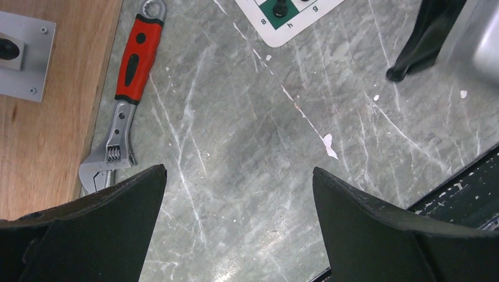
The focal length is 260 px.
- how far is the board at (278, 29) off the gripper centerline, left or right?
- 1.6 in right
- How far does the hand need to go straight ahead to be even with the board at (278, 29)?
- ~8.9 in
